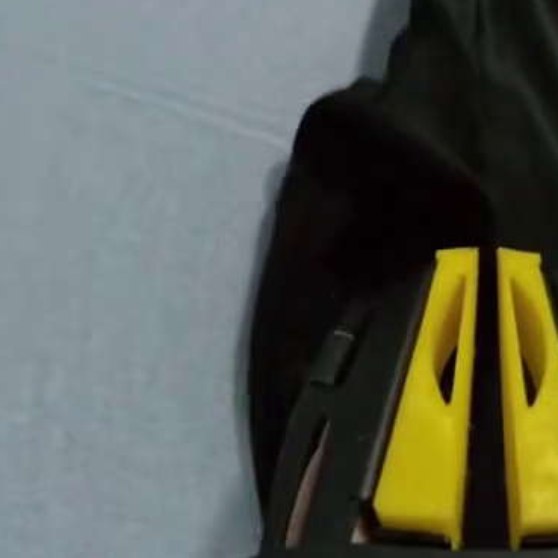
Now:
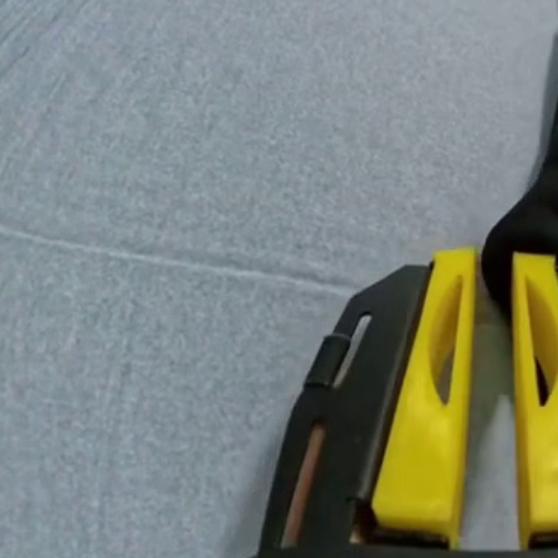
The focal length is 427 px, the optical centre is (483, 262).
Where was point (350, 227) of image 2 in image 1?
[158, 70]
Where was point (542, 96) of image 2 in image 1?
[366, 0]
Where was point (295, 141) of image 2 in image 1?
[142, 18]
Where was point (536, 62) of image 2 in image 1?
out of view
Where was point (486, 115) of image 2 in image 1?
[301, 8]
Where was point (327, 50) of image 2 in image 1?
out of view
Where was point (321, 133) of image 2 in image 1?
[161, 13]
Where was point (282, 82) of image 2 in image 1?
out of view
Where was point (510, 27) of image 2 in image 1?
out of view
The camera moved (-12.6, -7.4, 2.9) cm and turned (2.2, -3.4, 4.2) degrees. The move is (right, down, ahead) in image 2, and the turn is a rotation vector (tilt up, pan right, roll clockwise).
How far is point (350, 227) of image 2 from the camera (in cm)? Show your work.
In image 1: (158, 70)
Lens distortion: too large to triangulate
Depth by eye ≈ 17.3 cm
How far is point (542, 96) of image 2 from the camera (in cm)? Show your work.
In image 1: (366, 0)
Lens distortion: too large to triangulate
Depth by eye ≈ 27.0 cm
